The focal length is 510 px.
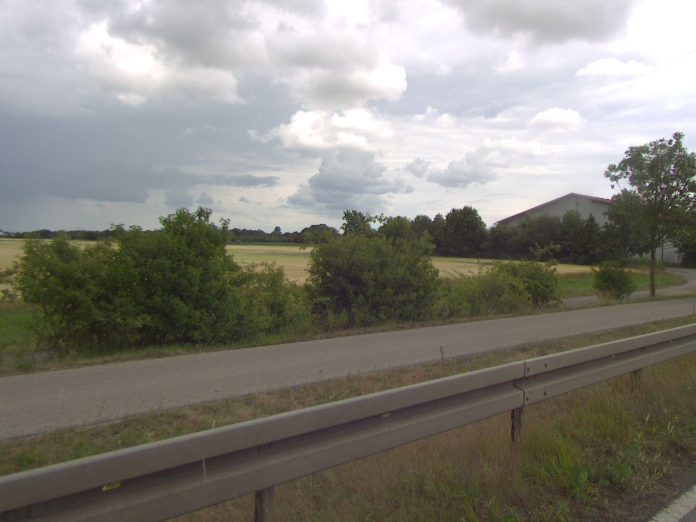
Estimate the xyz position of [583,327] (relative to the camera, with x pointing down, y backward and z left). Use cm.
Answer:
(137, -1050, -504)

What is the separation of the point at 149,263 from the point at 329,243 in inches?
169

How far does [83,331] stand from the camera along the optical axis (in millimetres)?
8639

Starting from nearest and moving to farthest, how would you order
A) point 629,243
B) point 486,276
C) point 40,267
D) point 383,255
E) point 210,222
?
point 40,267 < point 210,222 < point 383,255 < point 486,276 < point 629,243

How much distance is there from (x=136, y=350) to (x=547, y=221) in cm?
6274

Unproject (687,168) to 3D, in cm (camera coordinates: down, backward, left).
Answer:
(-350, -1899, -1331)

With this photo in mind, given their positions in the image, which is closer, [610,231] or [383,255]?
[383,255]

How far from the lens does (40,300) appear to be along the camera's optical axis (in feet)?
26.8

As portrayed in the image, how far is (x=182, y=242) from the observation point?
9021mm

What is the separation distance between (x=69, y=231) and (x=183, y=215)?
6.60 feet

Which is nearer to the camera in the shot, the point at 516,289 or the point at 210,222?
the point at 210,222

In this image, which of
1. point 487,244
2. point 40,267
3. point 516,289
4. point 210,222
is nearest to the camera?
point 40,267

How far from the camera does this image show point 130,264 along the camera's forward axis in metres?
8.57

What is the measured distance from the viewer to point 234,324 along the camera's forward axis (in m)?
9.13

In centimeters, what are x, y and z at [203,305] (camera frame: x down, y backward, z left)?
(75, -910, 252)

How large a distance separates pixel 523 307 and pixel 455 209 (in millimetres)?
63440

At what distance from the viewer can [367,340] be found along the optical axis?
8.89 meters

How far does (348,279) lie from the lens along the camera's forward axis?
1164 centimetres

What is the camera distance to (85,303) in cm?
796

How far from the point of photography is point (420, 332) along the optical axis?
9689mm

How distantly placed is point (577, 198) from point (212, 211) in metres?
74.1

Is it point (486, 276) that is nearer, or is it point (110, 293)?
point (110, 293)

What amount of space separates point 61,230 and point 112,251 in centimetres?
119
